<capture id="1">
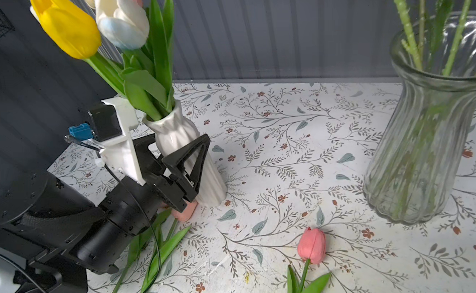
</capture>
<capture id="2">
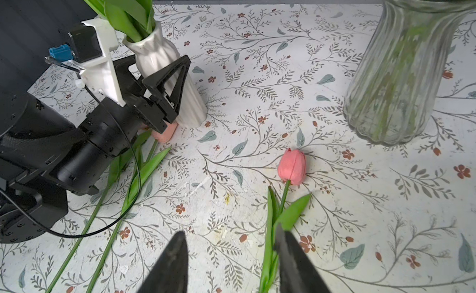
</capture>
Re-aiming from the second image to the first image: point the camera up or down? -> up
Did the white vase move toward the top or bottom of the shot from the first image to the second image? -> top
